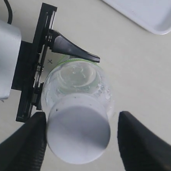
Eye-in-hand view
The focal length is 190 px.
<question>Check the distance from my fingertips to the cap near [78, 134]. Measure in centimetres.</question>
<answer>Straight-line range from the fingertips to the cap near [78, 134]: 1.9 cm.</answer>
